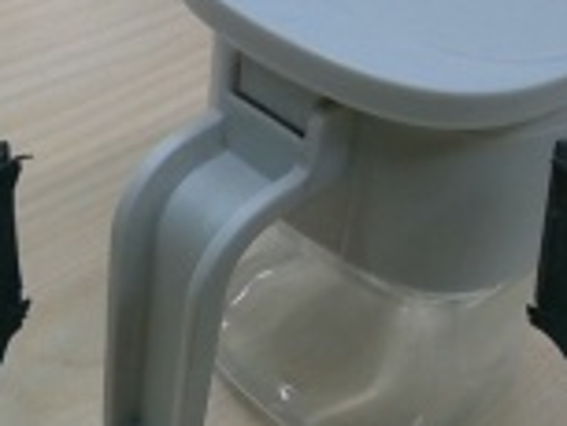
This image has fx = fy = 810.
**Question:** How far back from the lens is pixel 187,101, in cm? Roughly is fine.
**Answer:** It's 29 centimetres away.

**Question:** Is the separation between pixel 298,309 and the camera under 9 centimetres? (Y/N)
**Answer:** N

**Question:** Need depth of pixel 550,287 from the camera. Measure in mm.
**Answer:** Close to 100 millimetres.

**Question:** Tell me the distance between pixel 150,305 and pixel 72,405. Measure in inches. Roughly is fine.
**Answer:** ~3 inches

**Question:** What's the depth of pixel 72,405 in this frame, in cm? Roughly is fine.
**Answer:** The depth is 20 centimetres.

